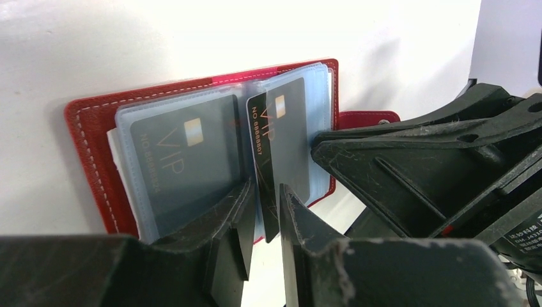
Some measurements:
Question: Work out how far the gripper fingertips are from the black VIP credit card @ (186, 139). A rough figure will do.
Answer: 5 cm

Question: distance left right from fingers to the dark red card holder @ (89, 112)? A rough figure will do.
Answer: 6 cm to the left

